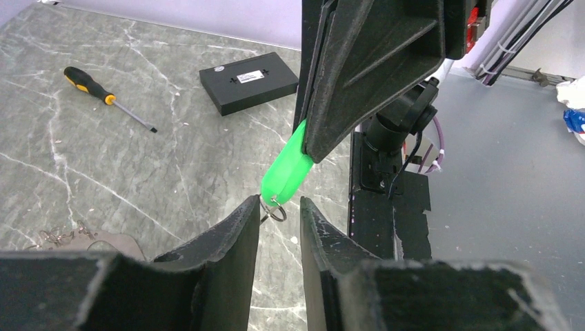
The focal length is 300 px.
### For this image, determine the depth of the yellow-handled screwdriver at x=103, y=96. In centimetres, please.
49 cm.

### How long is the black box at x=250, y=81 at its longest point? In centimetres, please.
16 cm.

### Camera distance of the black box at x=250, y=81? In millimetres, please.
538 mm.

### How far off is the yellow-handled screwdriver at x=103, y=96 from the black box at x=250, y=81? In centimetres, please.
24 cm.

